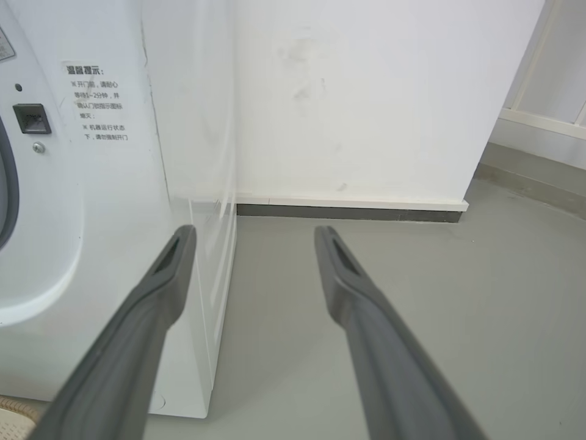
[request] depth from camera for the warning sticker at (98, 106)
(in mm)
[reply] 193 mm
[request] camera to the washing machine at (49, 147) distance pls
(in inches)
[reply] 9.2 in
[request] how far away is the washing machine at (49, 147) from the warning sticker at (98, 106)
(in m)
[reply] 0.074 m
